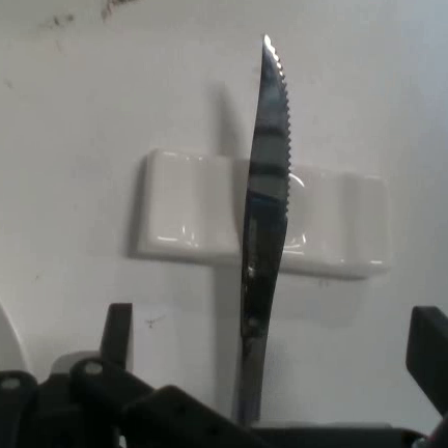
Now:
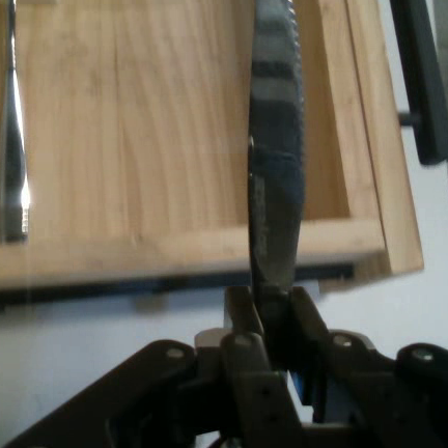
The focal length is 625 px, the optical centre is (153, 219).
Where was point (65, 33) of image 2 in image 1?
out of view
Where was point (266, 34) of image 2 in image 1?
moved
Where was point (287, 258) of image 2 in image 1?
moved
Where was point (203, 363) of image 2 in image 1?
on the gripper
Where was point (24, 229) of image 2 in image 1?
out of view
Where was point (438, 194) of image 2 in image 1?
out of view
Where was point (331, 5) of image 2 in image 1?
out of view
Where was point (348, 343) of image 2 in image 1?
on the gripper
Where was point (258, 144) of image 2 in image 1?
moved
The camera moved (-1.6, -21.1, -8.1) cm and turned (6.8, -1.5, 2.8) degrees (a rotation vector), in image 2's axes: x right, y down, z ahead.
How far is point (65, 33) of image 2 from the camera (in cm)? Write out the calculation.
Same point in image 1: out of view, so can't triangulate
Estimated depth: about 41.6 cm
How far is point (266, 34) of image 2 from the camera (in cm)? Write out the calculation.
Same point in image 1: it moved, so can't triangulate
Estimated depth: about 16.4 cm
